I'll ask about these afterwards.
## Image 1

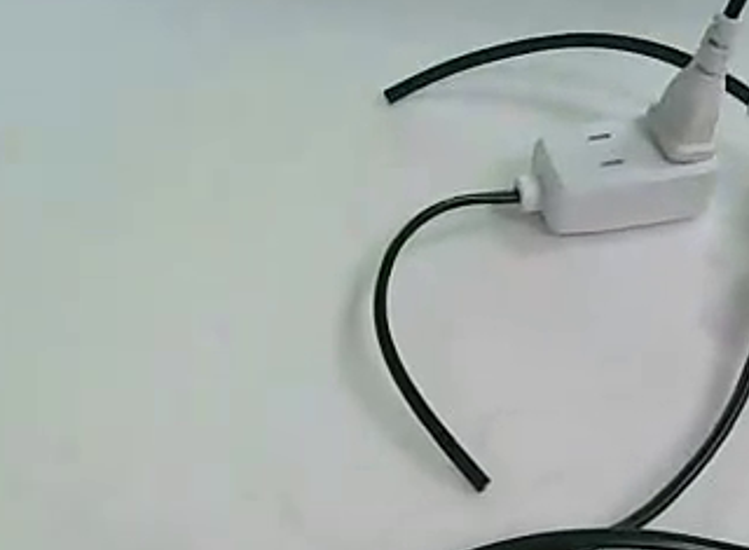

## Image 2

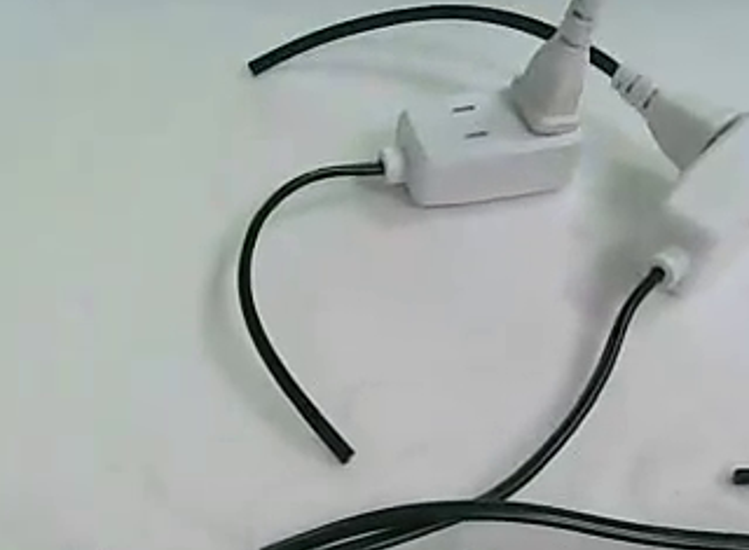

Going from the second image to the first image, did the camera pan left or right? left
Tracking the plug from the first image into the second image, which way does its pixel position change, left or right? left
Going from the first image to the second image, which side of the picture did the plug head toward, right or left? left
